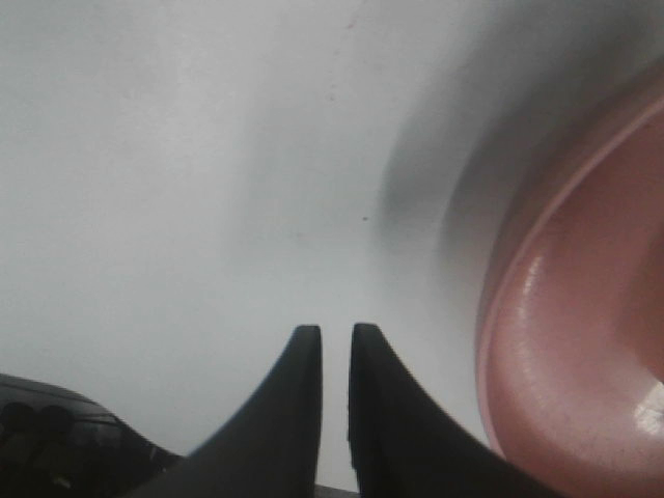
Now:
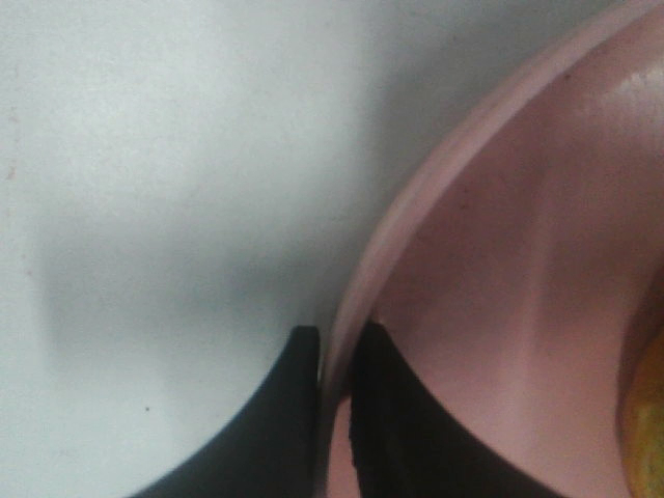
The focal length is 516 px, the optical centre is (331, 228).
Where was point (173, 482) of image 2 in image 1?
on the gripper
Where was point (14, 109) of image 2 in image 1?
out of view
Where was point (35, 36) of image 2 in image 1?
out of view
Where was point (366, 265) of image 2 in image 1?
[583, 151]
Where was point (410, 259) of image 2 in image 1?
[619, 153]
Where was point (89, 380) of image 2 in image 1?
[369, 185]
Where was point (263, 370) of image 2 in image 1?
[480, 211]
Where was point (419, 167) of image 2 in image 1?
[644, 90]
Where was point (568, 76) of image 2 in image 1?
out of view
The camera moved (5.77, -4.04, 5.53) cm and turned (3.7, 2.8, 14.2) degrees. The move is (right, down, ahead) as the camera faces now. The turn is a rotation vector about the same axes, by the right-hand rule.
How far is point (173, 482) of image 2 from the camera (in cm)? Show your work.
Same point in image 1: it moves with the camera, so can't triangulate
Estimated depth ~ 6.1 cm
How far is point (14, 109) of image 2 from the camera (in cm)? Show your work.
Same point in image 1: out of view, so can't triangulate
Estimated depth ~ 10.2 cm
